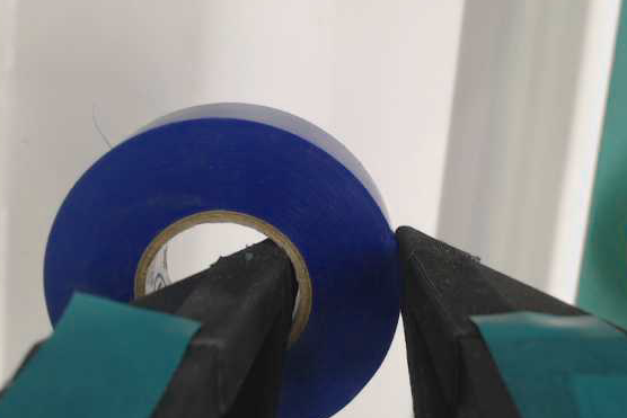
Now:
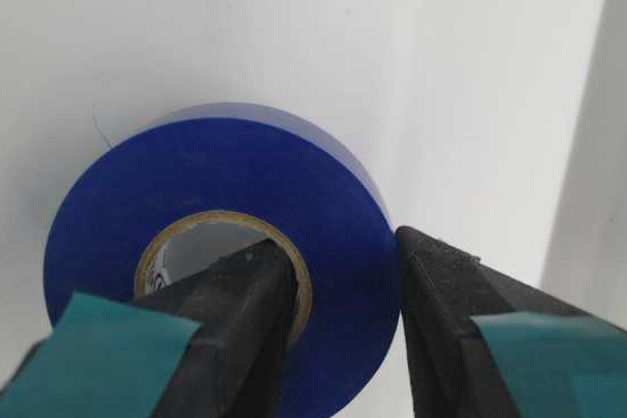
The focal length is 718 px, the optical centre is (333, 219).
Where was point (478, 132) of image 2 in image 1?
[382, 146]
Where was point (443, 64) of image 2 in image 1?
[354, 100]
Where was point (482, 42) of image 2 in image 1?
[379, 84]
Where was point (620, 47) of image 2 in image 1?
[474, 83]
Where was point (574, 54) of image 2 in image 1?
[443, 89]
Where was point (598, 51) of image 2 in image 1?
[459, 86]
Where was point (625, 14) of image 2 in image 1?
[475, 60]
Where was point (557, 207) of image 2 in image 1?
[441, 196]
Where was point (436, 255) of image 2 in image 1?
on the gripper
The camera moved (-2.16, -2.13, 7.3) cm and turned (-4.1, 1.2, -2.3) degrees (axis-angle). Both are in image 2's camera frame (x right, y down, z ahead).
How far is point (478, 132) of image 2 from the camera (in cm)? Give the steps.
Match in image 1: (382, 146)
Lens distortion: small
Without the rotation = (382, 146) rotated by (4.1, -1.2, 2.3) degrees = (371, 96)
Parallax in x = 371 - 478 = -107 px
Pixels from centre = 371 - 333 = 38 px
Depth = (focal length * move right - pixels from centre * move ahead) / parallax = (718 * (-2.16) - 38 * 7.3) / (-107) = (-1550.88 - 277.4) / (-107) = -1828.28 / (-107) = 17.1 cm
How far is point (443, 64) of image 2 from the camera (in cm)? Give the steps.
Match in image 1: (354, 100)
Lens distortion: small
Without the rotation = (354, 100) rotated by (4.1, -1.2, 2.3) degrees = (345, 47)
Parallax in x = 345 - 443 = -98 px
Pixels from centre = 345 - 333 = 12 px
Depth = (focal length * move right - pixels from centre * move ahead) / parallax = (718 * (-2.16) - 12 * 7.3) / (-98) = (-1550.88 - 87.6) / (-98) = -1638.48 / (-98) = 16.7 cm
